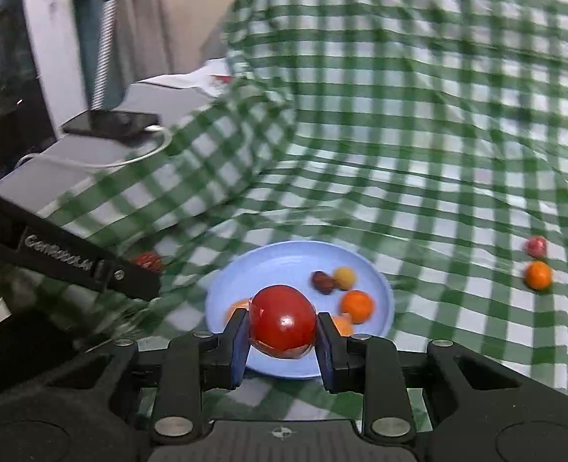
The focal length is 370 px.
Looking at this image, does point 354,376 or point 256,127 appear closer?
point 354,376

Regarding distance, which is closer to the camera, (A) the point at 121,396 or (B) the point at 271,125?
(A) the point at 121,396

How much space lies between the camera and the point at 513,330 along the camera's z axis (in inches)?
13.67

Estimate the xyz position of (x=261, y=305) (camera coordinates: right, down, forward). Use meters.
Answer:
(-0.008, 0.027, 0.134)

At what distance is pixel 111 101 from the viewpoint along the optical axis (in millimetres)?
909

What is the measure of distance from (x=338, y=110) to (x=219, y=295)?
0.475m

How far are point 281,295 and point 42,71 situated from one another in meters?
1.235

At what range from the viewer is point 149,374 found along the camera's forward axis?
86 millimetres

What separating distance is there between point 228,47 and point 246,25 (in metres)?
0.080

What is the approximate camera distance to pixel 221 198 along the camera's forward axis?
1.821 ft

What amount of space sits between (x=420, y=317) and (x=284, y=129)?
1.597ft

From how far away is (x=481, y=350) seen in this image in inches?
13.14

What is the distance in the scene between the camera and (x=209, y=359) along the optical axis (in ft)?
0.307

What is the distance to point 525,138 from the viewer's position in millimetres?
573

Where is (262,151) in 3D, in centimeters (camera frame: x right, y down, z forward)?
(-4.1, -14.9, 68.2)

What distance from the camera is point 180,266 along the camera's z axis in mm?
475

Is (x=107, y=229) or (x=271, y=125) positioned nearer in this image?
(x=107, y=229)

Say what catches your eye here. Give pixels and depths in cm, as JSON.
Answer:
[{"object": "red tomato", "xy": [283, 321], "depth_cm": 12.7}]
